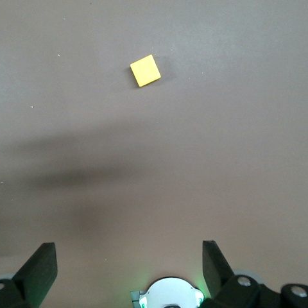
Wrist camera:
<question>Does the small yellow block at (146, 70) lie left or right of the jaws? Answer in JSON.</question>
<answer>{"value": "right"}</answer>
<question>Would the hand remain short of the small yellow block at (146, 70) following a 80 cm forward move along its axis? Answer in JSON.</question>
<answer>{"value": false}</answer>
